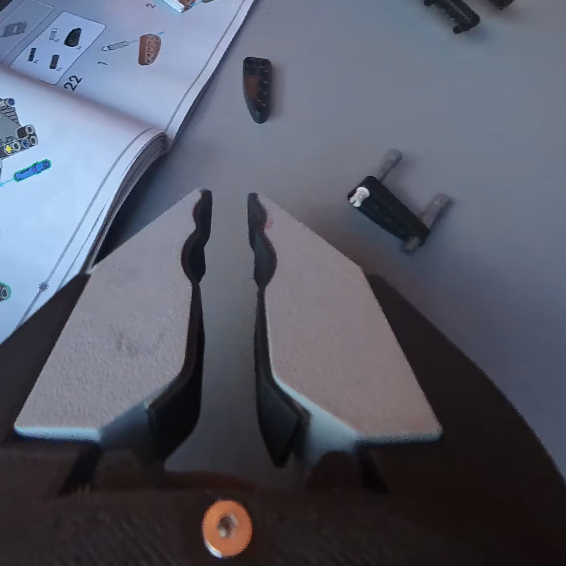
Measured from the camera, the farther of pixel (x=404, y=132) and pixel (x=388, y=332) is pixel (x=404, y=132).
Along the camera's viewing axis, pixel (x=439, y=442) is 0.07 m out.
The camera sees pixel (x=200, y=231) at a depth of 0.11 m.
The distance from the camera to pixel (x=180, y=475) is 0.16 m.
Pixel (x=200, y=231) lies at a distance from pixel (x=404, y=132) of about 0.16 m.
